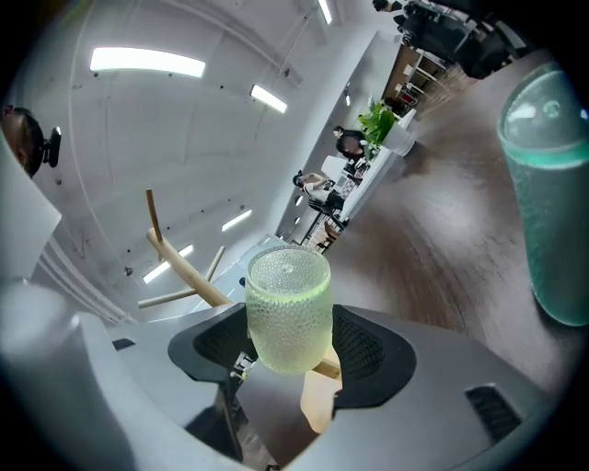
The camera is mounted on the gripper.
lens-to-spot at pixel (204, 157) distance (meters):
2.6
deeper object, the spot at pixel (340, 111) vs the spot at pixel (174, 308):
spot at pixel (340, 111)
the spot at pixel (236, 188)/the spot at pixel (223, 167) closer to camera:
spot at pixel (223, 167)
